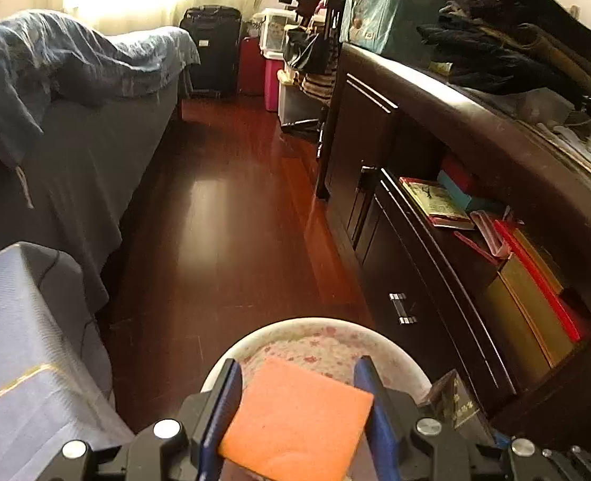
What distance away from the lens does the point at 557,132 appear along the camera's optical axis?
409 millimetres

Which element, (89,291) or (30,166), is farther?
(89,291)

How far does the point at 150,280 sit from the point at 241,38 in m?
2.062

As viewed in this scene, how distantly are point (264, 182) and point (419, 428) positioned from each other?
1340 mm

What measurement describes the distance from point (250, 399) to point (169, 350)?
72.0 cm

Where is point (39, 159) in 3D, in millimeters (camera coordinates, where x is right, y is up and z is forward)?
(-377, 136, 364)

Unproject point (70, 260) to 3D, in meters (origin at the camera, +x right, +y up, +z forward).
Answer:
(-0.298, -0.017, 0.357)

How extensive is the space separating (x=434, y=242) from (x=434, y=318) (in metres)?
0.139

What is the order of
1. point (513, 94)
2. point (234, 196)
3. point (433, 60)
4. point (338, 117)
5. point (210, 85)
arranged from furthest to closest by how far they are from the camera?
point (210, 85)
point (234, 196)
point (338, 117)
point (433, 60)
point (513, 94)

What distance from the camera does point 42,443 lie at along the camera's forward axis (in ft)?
0.372

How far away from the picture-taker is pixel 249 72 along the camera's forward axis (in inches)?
88.05

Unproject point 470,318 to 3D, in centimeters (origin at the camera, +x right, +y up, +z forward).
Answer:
(27.5, -11.4, 44.6)

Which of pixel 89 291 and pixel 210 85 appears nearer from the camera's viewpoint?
pixel 89 291

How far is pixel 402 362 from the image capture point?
0.287 m

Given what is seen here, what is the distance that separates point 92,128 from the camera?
1.859 feet

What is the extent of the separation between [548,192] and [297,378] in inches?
15.14

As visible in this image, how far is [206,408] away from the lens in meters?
0.077

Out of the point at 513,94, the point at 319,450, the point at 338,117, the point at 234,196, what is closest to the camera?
the point at 319,450

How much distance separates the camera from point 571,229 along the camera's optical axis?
10.60 inches

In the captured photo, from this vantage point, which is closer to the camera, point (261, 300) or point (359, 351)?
point (359, 351)

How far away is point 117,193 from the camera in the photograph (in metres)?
0.761

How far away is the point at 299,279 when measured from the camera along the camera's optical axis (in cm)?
95.3
